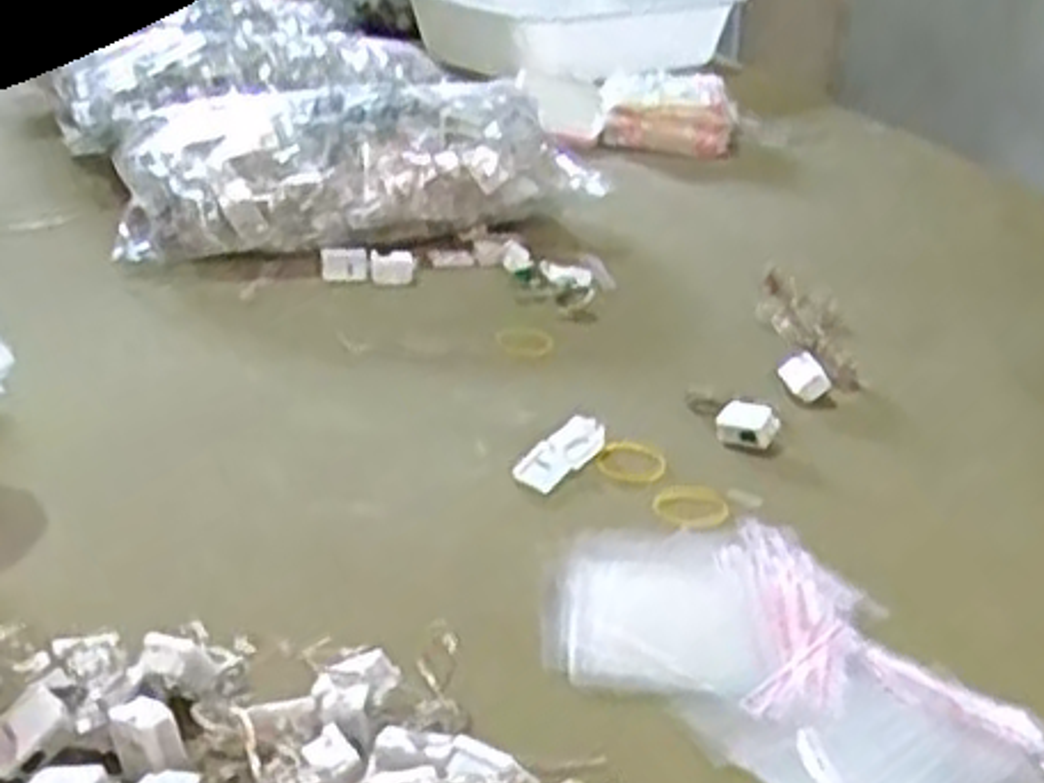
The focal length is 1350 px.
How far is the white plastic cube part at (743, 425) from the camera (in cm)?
66.7
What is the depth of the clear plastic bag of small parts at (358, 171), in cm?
88.9
